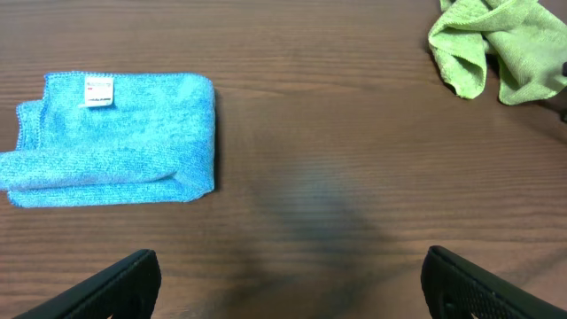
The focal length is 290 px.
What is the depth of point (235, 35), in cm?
37.1
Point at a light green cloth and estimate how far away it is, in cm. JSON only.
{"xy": [524, 32], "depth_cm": 30.7}
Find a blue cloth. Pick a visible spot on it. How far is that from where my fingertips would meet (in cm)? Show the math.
Where the fingertips would meet: at (282, 261), depth ≈ 9.5 cm
Blue cloth: at (122, 153), depth ≈ 21.1 cm
Ahead = object depth − fingertip depth = 21.1 − 9.5 = 11.6 cm
Right of the fingertips ≈ -12.0 cm
Down from the fingertips ≈ -3.8 cm
Total distance = √(ahead² + right² + down²) = √(11.6² + (-12.0)² + (-3.8)²) = 17.1 cm
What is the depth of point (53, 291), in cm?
18.9
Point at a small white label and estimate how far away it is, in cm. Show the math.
Position in the image: (99, 85)
Edges: (85, 91), (112, 91)
Span in the image = 112 − 85 = 27 px
True span ≈ 2.2 cm
Distance from the camera = focal length × true span / span in the image = 290 × 2.2 / 27 = 23.6 cm
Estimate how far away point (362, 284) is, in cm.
19.3
